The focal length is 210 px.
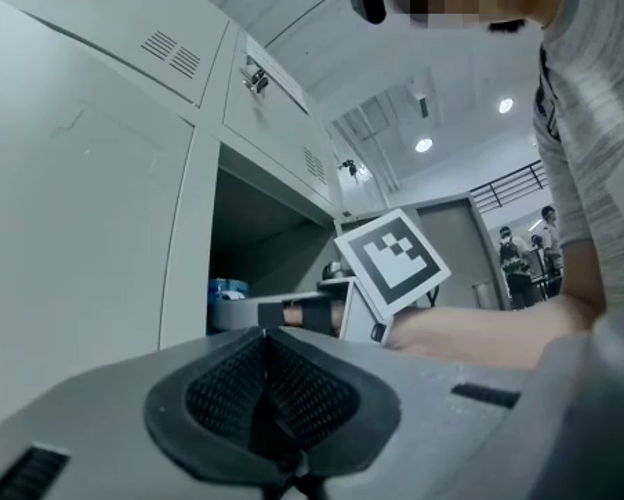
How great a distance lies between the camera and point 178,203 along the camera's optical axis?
12.2 centimetres

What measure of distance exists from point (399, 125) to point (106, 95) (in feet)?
20.14

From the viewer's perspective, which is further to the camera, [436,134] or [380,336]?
[436,134]

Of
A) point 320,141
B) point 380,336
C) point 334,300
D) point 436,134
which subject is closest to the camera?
point 380,336

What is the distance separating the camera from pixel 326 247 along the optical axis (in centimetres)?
39.6

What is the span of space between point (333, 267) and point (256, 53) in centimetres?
49.4

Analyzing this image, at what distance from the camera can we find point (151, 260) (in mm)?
97

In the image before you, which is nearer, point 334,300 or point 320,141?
point 334,300

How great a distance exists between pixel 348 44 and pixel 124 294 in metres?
2.02

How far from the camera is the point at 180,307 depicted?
0.11m

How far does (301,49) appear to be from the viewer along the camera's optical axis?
3.932ft

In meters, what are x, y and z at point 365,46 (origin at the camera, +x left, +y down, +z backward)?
(-0.515, -1.586, -1.234)

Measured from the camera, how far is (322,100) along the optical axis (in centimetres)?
153.0

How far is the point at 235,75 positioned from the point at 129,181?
272mm

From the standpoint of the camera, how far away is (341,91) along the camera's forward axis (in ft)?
4.82

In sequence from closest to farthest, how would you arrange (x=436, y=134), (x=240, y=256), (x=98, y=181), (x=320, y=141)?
(x=98, y=181)
(x=320, y=141)
(x=240, y=256)
(x=436, y=134)

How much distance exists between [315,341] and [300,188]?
23.8cm

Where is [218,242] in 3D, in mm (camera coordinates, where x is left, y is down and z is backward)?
(220, -16, -460)

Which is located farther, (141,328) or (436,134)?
(436,134)

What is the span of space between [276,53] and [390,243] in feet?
6.10

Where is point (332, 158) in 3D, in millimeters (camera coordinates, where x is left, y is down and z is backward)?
(-54, -221, -482)

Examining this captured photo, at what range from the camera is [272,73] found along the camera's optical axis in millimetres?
368

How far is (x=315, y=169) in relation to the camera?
14.90 inches
